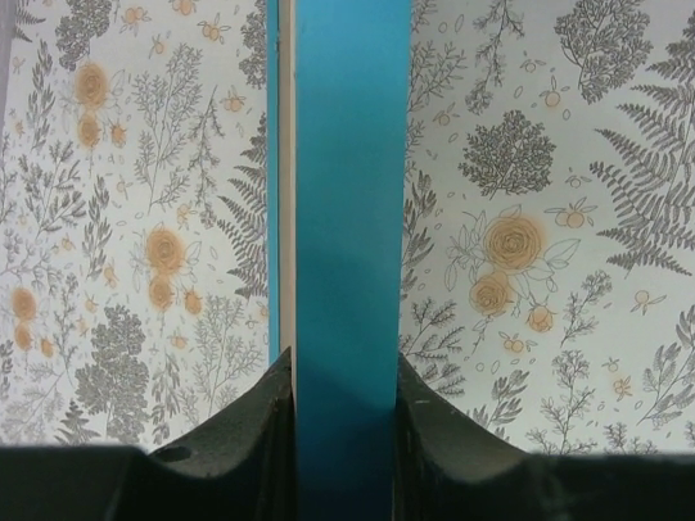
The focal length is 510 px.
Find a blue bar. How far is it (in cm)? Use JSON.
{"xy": [351, 23], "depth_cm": 8.4}
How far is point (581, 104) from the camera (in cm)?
32.4
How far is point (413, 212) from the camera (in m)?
0.378
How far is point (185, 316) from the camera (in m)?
0.479
